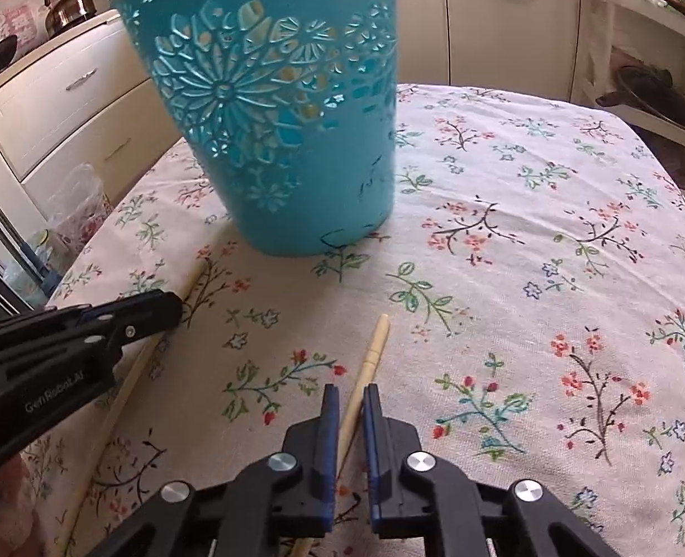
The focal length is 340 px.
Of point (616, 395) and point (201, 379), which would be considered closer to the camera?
point (616, 395)

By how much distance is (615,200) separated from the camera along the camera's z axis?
17.8 centimetres

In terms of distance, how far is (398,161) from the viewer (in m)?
0.233

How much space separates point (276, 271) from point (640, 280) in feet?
0.663

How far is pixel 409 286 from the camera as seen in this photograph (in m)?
0.159

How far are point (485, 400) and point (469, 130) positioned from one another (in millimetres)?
224

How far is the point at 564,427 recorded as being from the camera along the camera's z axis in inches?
3.97

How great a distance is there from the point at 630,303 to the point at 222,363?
0.667 feet

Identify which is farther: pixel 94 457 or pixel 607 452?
pixel 94 457

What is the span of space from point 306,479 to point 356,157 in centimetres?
12.8

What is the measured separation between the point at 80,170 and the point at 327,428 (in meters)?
1.052

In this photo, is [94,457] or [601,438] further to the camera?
[94,457]

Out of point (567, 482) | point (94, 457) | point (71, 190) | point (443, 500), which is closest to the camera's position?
point (443, 500)

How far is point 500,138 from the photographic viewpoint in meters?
0.242

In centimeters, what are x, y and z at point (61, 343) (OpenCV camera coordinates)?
(-10.0, 2.0, 9.0)

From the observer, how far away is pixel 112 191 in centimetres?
106.8

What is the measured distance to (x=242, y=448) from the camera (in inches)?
4.70

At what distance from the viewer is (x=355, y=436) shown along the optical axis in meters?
0.116

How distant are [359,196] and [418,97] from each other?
211 millimetres

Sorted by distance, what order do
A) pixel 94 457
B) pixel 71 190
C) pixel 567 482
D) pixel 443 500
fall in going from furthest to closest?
pixel 71 190
pixel 94 457
pixel 567 482
pixel 443 500

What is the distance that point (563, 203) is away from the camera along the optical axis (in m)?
0.182

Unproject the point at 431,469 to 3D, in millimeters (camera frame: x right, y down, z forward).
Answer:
(21, 45, 70)

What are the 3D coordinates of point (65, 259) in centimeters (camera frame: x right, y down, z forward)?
(-81.7, -8.0, 77.1)
